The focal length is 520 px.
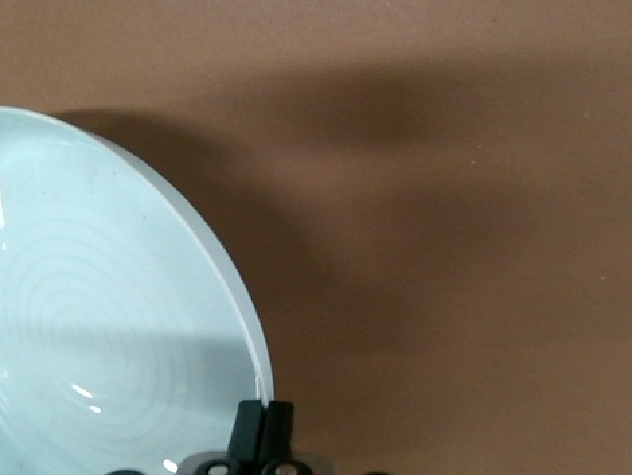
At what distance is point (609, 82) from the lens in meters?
0.187

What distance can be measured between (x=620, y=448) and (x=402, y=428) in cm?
10.4

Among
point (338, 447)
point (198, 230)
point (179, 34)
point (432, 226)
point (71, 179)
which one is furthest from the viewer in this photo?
point (338, 447)

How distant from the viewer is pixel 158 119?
0.206 m

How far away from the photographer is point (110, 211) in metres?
0.172

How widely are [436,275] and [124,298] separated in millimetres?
125

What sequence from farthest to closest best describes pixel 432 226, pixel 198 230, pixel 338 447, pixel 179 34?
1. pixel 338 447
2. pixel 432 226
3. pixel 179 34
4. pixel 198 230

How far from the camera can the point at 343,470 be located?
26.6 centimetres

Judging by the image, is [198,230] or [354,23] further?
[354,23]

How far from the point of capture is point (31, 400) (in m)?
0.209

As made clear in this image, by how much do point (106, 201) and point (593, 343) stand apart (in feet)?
0.682

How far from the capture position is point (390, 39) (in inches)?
7.40

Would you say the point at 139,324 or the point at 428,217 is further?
the point at 428,217

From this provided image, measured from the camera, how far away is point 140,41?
0.195m

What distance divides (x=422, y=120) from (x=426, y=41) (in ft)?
0.092

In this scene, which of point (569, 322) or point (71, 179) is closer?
point (71, 179)

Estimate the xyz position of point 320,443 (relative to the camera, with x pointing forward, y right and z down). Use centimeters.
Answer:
(26.1, 0.2, 10.4)

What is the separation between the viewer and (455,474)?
10.38 inches

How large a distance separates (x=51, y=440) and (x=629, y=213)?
25.0cm

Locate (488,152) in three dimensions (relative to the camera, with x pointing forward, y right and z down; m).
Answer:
(0.201, 0.066, -0.032)

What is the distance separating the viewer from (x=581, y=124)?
0.636 ft

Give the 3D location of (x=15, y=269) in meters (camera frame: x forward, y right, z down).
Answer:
(0.193, -0.114, 0.012)

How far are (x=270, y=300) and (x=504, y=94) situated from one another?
127 mm
